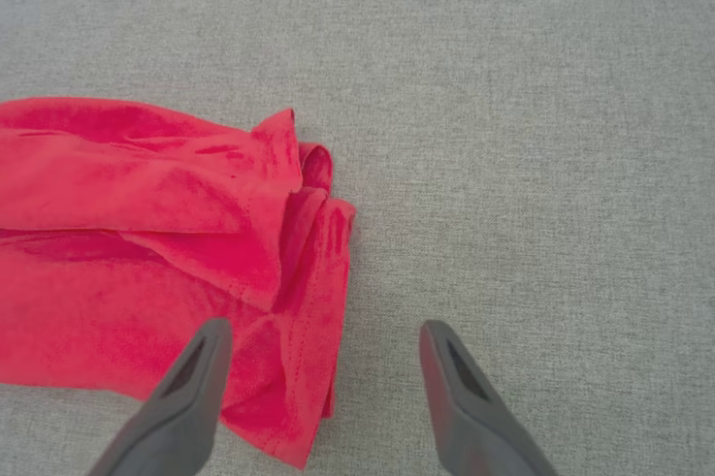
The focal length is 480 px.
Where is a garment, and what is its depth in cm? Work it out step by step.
Pixel: (11, 241)
Edges: (3, 381), (33, 99)
Size in pixels = √((33 - 3)² + (381 - 99)²) = 284 px
True size ≈ 13.5 cm
Distance = focal length · true size / size in pixels = 480 · 13.5 / 284 = 22.8 cm
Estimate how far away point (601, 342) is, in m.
0.180
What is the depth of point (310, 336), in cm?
16.7
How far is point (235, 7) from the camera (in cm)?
27.0
